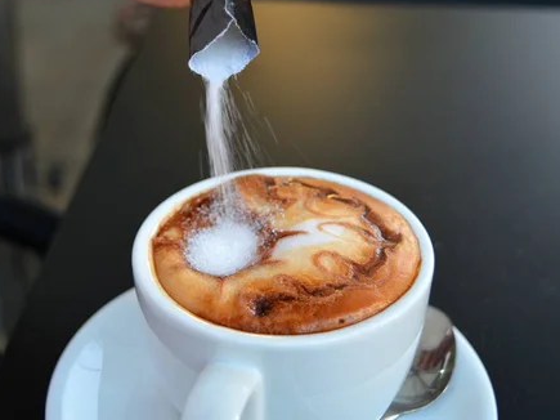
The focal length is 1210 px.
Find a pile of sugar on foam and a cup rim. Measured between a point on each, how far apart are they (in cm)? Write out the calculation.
Pile of sugar on foam: pixel (223, 248), depth ≈ 35.4 cm
Cup rim: pixel (273, 339), depth ≈ 31.5 cm
Offset across the image ≈ 2.5 cm
Depth offset = 35.4 − 31.5 = 3.9 cm
Total distance = √(offset across the image² + depth offset²) = √(2.5² + 3.9²) = 4.6 cm
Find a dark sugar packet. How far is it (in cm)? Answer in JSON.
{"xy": [220, 4], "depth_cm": 33.5}
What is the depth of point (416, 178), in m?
0.469
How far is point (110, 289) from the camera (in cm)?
40.2
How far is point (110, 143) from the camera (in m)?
0.493
